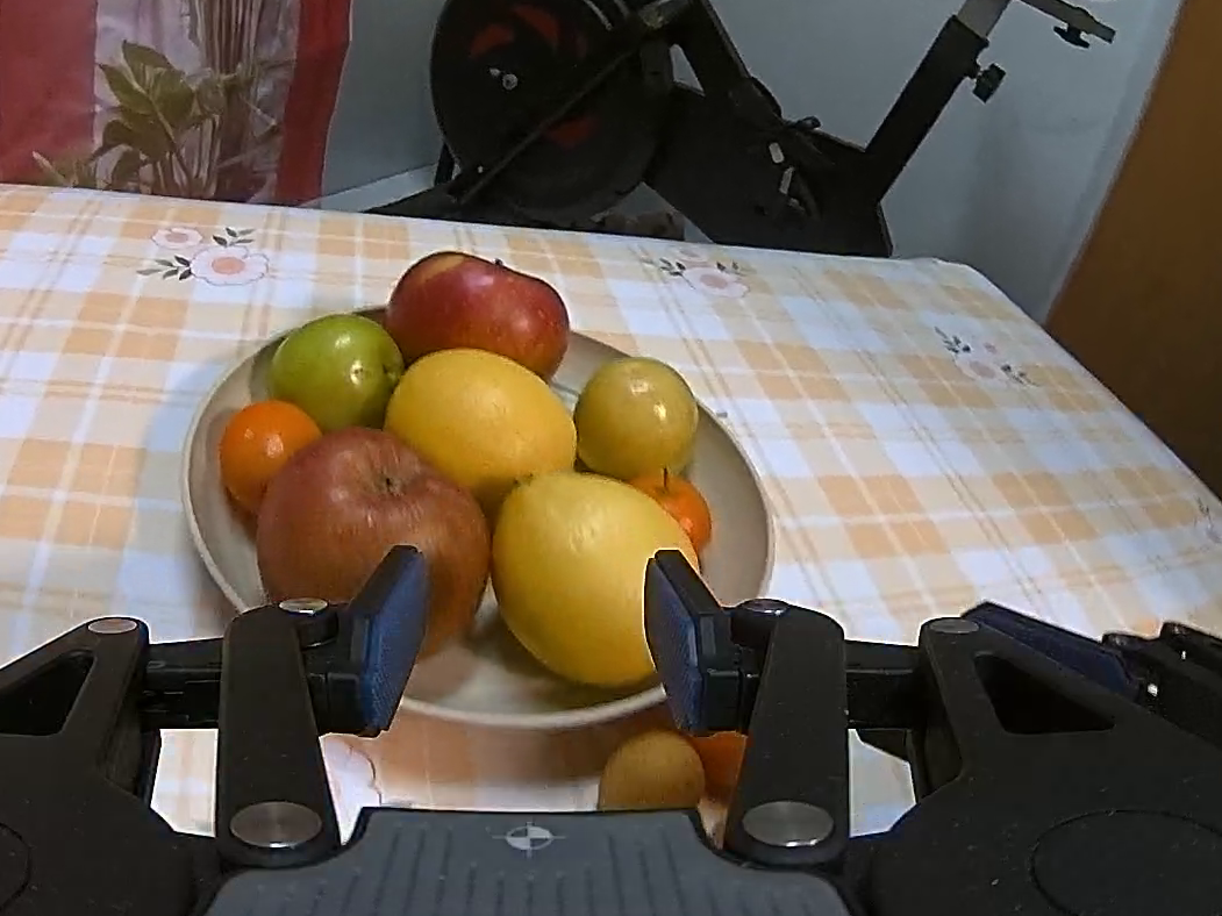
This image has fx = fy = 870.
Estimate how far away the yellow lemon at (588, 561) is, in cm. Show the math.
True size ≈ 5.4 cm
Edge pixels: (547, 666), (619, 482)
Size in pixels = √((619 - 547)² + (666 - 482)²) = 198 px
Distance = focal length · true size / size in pixels = 870 · 5.4 / 198 = 23.7 cm
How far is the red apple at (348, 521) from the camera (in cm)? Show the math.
True size ≈ 6.2 cm
Edge pixels: (266, 494), (488, 569)
Size in pixels = √((488 - 266)² + (569 - 494)²) = 234 px
Distance = focal length · true size / size in pixels = 870 · 6.2 / 234 = 23.1 cm
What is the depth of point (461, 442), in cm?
25.9
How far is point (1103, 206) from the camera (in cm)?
71.0
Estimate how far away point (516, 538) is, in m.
0.229
